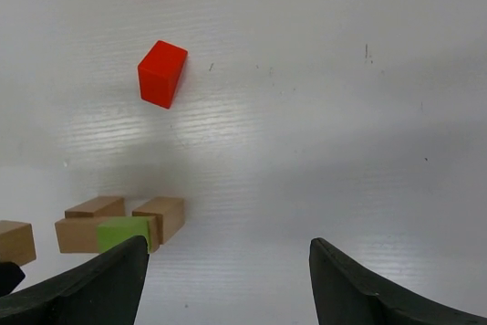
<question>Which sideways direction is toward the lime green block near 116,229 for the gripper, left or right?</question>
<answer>left</answer>
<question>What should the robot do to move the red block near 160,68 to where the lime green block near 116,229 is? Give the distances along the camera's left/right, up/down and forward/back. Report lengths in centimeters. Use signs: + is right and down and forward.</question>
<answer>(-2.0, 11.5, -3.8)</answer>
